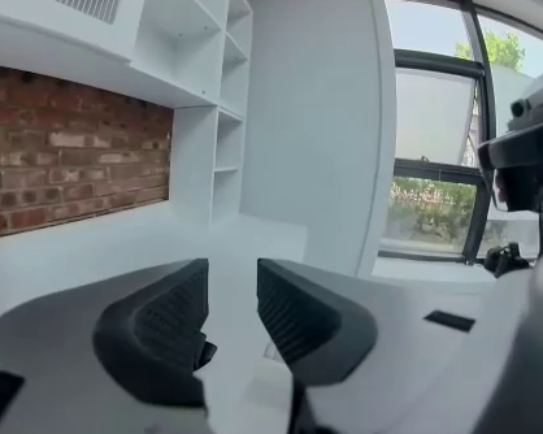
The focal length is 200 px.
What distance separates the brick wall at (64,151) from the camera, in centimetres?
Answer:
36.2 centimetres
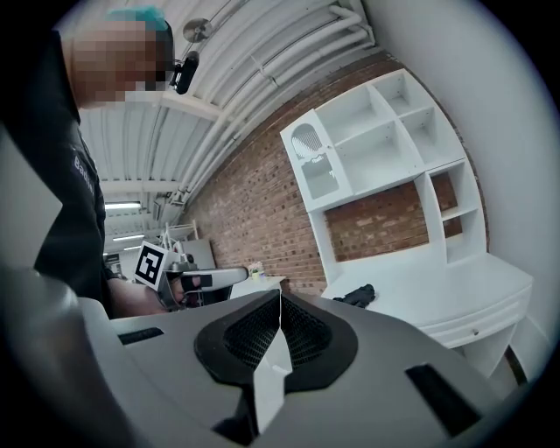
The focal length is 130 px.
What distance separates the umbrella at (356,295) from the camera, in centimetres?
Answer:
48.2 centimetres
